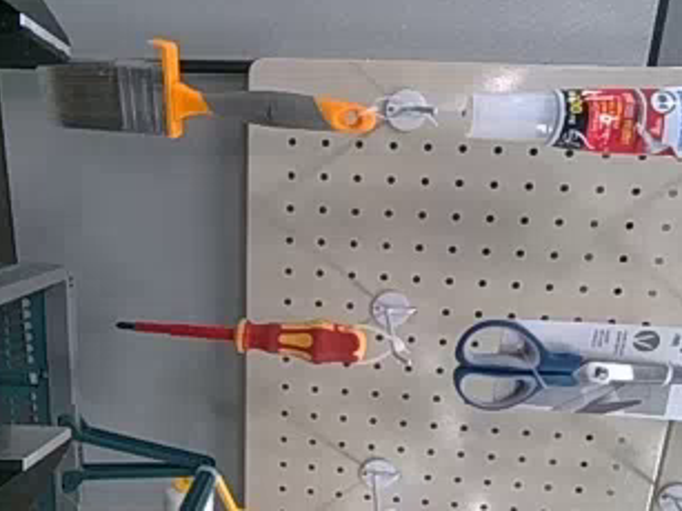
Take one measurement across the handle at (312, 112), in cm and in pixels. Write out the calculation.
Real size ~ 12.9 cm
Endpoints: (204, 101), (376, 120)
Size in pixels = sqrt((376 - 204)**2 + (120 - 101)**2) = 173 px
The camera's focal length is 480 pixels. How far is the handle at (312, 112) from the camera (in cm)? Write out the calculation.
Depth = focal length * real size / size in pixels = 480 * 12.9 / 173 = 35.8 cm
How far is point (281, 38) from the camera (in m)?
0.436
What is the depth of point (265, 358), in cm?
46.2
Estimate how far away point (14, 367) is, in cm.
36.5
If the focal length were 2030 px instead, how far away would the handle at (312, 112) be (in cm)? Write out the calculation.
Depth = focal length * real size / size in pixels = 2030 * 12.9 / 173 = 151.4 cm
